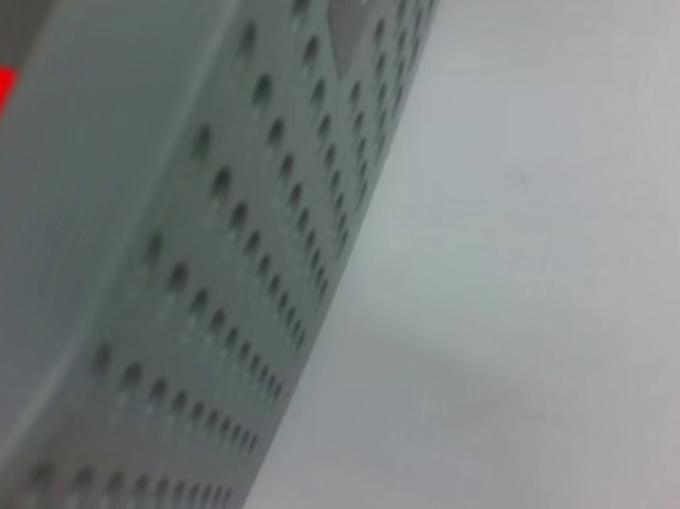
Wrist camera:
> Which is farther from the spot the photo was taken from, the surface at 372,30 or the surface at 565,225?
the surface at 565,225
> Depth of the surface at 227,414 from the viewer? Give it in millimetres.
132 mm
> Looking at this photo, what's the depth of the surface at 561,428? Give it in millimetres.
197 mm
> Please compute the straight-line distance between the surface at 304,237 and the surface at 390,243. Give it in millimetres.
73 mm
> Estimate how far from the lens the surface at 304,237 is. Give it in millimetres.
137 mm
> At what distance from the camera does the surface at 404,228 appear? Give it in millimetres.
209 mm
